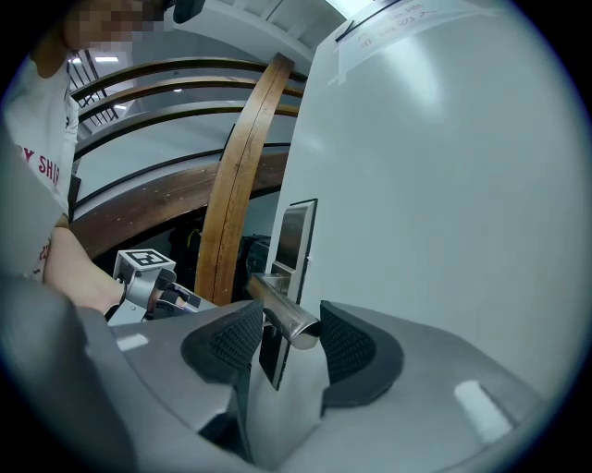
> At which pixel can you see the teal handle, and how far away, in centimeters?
This photo doesn't show any teal handle.
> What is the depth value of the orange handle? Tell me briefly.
This photo doesn't show any orange handle.
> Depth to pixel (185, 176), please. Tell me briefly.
53.4 cm.
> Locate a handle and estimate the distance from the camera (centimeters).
(277, 304), 11.0 cm
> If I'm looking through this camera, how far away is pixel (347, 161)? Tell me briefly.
Depth: 15.7 cm.
